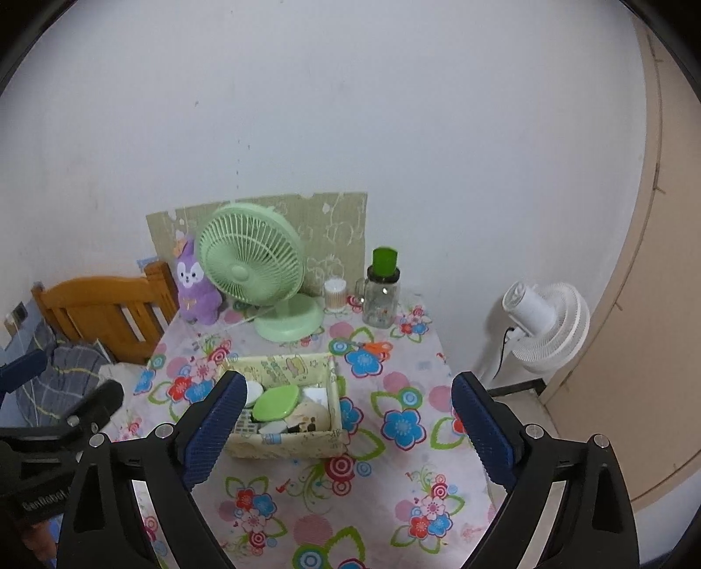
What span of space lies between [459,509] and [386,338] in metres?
0.41

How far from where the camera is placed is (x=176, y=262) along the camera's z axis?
606 mm

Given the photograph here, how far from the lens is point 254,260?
430 mm

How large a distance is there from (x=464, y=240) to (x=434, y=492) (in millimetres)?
614

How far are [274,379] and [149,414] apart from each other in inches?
12.09

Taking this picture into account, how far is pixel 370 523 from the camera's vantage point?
11.81 inches

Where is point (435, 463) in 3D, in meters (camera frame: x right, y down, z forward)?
(0.145, 0.275, 0.376)

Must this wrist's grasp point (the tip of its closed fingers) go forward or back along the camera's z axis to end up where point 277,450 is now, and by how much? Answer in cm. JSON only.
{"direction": "forward", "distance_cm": 22.0}

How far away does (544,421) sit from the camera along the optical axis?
42.52 inches

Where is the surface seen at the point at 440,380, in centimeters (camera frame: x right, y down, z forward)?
(19.0, 16.8, 52.0)

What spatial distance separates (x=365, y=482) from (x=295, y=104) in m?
0.73

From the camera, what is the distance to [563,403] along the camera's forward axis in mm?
1004

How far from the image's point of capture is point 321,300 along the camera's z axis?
0.74 metres

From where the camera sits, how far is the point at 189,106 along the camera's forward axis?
419 mm

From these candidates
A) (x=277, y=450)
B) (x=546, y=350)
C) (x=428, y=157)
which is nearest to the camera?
(x=277, y=450)

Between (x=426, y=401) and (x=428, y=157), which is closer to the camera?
(x=426, y=401)

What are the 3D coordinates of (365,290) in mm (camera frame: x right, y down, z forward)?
(38, -20, 614)

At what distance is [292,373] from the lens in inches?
18.36

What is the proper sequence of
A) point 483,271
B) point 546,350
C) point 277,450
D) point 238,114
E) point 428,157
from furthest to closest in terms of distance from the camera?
point 483,271
point 546,350
point 428,157
point 238,114
point 277,450

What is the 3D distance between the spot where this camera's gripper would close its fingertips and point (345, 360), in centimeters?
44.8

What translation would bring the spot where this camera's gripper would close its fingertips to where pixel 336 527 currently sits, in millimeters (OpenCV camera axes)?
(-19, 302, 165)

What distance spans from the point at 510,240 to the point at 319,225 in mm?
555

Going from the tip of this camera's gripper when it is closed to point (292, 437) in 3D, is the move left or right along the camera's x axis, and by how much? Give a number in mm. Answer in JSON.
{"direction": "left", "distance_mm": 79}

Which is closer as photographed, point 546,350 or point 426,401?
point 426,401

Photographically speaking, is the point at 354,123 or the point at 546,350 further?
the point at 546,350

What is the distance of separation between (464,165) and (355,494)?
724 mm

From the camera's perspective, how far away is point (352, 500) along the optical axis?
0.33m
